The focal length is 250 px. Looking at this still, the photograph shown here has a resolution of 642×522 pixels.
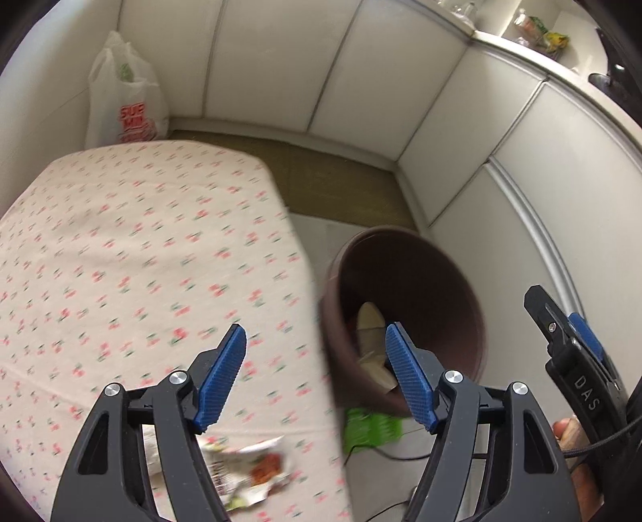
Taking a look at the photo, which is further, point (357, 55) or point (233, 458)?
point (357, 55)

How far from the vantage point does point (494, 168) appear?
0.484m

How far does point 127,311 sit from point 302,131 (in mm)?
853

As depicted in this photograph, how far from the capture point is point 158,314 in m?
0.207

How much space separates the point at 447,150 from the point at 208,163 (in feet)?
2.329

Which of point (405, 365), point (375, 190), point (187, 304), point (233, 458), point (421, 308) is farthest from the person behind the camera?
point (375, 190)

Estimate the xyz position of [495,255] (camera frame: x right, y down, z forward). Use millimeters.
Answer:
(433, -25, 482)

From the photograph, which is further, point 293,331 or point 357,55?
point 357,55

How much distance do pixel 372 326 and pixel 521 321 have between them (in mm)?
342

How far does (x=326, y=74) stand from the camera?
0.636 metres

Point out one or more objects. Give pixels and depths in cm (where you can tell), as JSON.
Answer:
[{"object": "white plastic bag", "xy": [124, 100]}, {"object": "crumpled snack wrapper", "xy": [257, 470], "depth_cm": 15.1}]

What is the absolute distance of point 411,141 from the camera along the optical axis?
85.6 cm

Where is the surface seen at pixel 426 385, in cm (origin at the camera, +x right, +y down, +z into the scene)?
(3.8, 4.1, 7.2)

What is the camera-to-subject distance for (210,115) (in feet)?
2.366

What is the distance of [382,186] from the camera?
0.944m

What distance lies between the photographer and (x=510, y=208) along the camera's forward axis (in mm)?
440

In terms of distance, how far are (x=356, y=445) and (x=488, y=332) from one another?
39.6cm

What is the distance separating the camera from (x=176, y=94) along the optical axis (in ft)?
2.001
